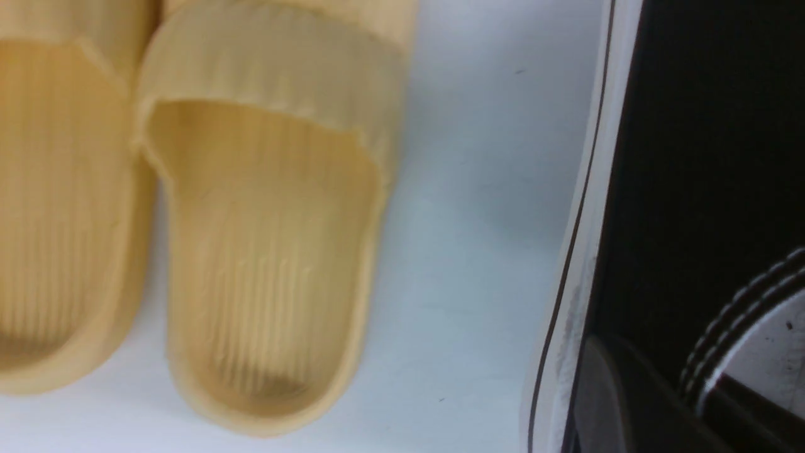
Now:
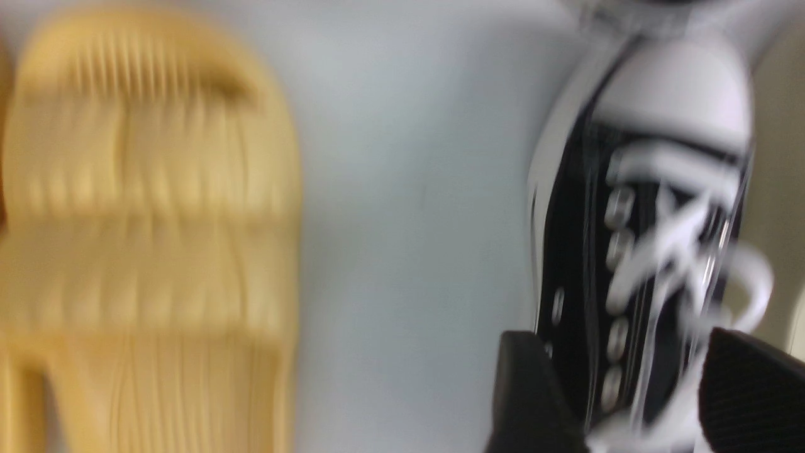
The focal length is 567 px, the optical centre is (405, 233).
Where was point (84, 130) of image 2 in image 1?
out of view
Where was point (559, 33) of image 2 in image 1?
out of view
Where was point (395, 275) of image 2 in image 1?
[490, 94]
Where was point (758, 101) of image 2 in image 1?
out of view
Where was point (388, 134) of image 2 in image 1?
out of view
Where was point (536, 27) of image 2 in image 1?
out of view
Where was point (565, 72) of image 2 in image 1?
out of view
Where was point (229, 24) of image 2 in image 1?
out of view
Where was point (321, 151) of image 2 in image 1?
out of view
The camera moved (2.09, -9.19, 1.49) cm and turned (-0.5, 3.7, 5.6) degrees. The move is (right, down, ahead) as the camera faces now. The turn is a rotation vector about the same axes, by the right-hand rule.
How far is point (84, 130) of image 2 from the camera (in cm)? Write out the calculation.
Same point in image 1: out of view, so can't triangulate
Depth ≈ 20.8 cm
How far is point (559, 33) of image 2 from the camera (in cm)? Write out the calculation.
Same point in image 1: out of view, so can't triangulate
Depth ≈ 28.1 cm
